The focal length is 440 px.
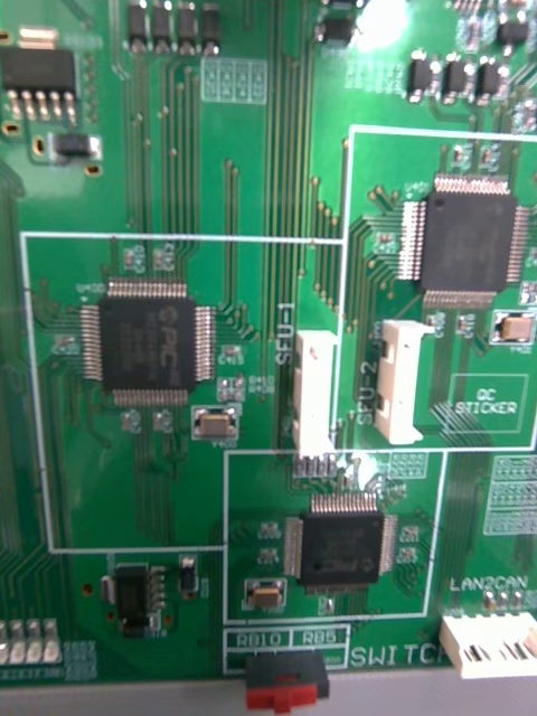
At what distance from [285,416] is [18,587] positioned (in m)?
0.038

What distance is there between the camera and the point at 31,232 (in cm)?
4.4

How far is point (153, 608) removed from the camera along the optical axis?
0.054 metres

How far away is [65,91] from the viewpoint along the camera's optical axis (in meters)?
0.041

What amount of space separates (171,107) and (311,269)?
21 millimetres

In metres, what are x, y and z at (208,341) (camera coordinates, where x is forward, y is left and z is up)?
(0.047, 0.006, 0.002)

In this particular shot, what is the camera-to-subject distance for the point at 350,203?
0.045 m

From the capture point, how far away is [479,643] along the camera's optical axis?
56mm

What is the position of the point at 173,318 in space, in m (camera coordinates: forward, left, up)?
(0.046, 0.009, 0.004)

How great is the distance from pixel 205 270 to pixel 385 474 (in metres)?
0.032

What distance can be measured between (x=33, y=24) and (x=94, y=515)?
0.050 metres

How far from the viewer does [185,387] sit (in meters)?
0.048

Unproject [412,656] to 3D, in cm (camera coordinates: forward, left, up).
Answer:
(5.9, -2.0, -4.0)

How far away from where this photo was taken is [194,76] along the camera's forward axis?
42mm

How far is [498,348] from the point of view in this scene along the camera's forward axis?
0.050 metres

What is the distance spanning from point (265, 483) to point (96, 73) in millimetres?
46

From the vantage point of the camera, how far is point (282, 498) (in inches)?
2.05

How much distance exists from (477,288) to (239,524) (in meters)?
0.038
